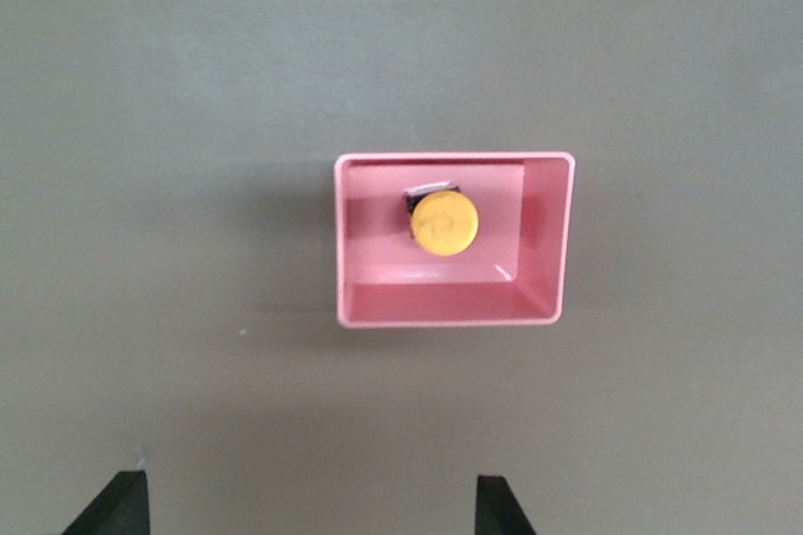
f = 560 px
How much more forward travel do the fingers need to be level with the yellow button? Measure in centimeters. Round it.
I'd say 17 centimeters.
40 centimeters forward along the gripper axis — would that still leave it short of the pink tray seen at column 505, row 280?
no
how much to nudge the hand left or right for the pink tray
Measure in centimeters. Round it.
Probably 13 centimeters to the right.
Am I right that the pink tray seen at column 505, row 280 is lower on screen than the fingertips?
No.
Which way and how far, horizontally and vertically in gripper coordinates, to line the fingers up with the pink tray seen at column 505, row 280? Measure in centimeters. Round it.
To line the gripper up with the pink tray seen at column 505, row 280 in its own frame, it should move 13 centimeters to the right and 3 centimeters up.
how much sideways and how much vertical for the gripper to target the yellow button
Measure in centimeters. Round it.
Move 7 centimeters to the right and 8 centimeters up.
